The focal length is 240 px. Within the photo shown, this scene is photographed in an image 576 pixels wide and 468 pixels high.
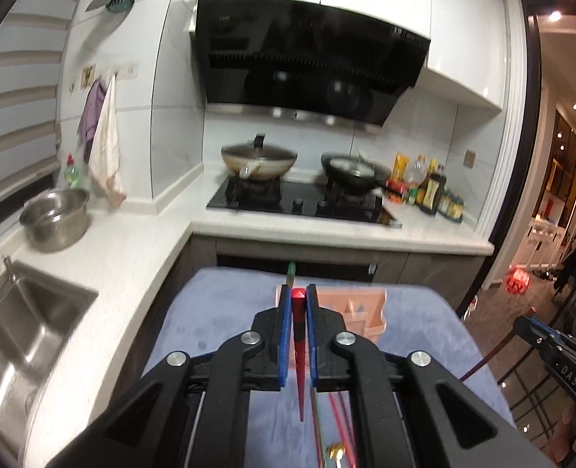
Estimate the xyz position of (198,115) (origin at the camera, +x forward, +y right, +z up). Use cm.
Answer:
(101.0, -43.4, 56.5)

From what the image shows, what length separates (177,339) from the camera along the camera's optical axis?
412mm

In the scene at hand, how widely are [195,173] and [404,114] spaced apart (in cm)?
116.3

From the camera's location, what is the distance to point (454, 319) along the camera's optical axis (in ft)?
1.680

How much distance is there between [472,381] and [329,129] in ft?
3.983

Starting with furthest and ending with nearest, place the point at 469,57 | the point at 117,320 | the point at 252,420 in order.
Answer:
1. the point at 469,57
2. the point at 117,320
3. the point at 252,420

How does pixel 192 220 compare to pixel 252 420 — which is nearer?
pixel 252 420

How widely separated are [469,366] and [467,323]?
1241 millimetres

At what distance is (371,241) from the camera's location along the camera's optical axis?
2.639 feet

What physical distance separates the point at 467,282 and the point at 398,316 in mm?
786

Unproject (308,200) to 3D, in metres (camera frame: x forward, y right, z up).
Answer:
(1.022, 0.088, 0.144)

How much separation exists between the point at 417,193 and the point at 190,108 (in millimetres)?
1196

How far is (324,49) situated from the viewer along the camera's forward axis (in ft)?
2.296

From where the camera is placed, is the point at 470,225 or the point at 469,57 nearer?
the point at 469,57

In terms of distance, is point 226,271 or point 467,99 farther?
point 467,99

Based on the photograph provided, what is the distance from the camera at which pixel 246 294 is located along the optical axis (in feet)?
1.853

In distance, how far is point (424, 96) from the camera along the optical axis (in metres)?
1.064

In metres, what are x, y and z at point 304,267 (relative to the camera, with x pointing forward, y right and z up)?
(0.856, 0.058, -0.119)

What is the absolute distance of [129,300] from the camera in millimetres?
408

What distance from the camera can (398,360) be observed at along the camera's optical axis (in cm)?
6.3

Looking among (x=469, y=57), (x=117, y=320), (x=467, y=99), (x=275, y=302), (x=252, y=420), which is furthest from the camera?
(x=467, y=99)

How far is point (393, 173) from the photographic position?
4.141 ft

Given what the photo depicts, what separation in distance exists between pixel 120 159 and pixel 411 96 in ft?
4.666
